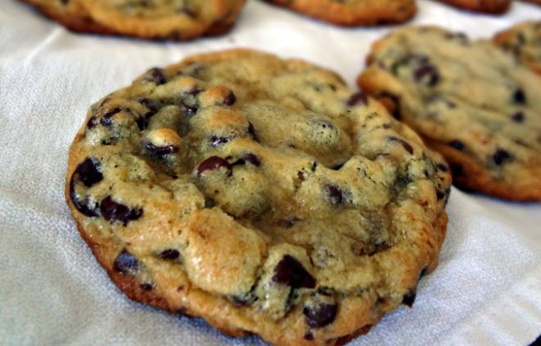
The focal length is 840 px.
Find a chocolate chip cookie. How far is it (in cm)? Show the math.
Position in the image: (259, 198)
Endpoints: (72, 155), (442, 240)
Span in the image = √((442 - 72)² + (240 - 155)²) = 380 px
Real span ≈ 8.7 cm
Distance = focal length · real span / span in the image = 840 · 8.7 / 380 = 19.2 cm
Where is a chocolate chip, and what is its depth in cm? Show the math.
Position in the image: (87, 179)
Endpoints: (82, 213), (89, 157)
Span in the image = √((89 - 82)² + (213 - 157)²) = 56 px
Real span ≈ 1.3 cm
Distance = focal length · real span / span in the image = 840 · 1.3 / 56 = 19.5 cm
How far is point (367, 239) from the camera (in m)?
0.193
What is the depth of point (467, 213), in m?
0.225
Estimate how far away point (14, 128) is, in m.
0.218
